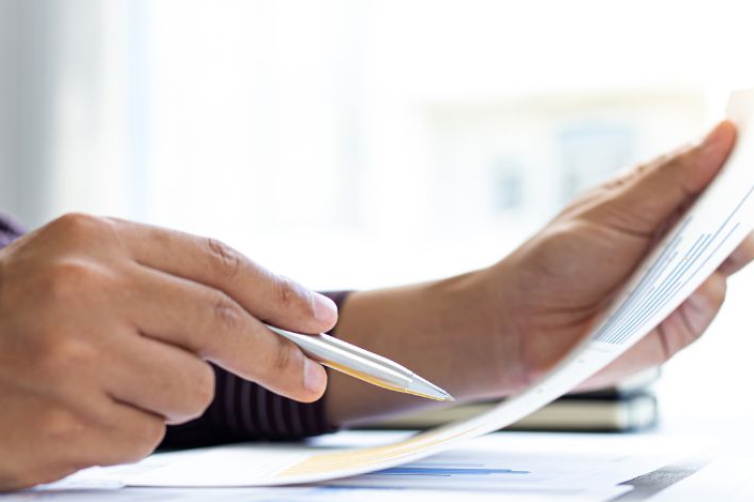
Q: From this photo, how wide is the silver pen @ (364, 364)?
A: 0.4 in
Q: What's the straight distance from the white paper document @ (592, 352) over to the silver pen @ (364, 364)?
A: 3.8 in
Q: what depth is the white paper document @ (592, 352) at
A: 22.3 in
